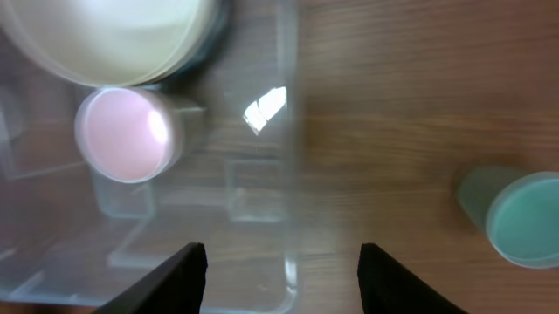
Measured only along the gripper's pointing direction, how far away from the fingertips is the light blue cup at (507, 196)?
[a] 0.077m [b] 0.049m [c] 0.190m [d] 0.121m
d
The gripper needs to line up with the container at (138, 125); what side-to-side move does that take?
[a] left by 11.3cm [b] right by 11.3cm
a
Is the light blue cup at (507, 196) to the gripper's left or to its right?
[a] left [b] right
b
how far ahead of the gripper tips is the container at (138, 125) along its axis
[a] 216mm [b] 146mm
b
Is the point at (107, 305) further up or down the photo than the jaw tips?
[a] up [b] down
b
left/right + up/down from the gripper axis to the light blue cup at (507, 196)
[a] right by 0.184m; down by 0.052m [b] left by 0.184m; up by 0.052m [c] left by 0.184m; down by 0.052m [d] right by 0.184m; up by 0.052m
a
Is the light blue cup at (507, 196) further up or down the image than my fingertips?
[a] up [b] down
a
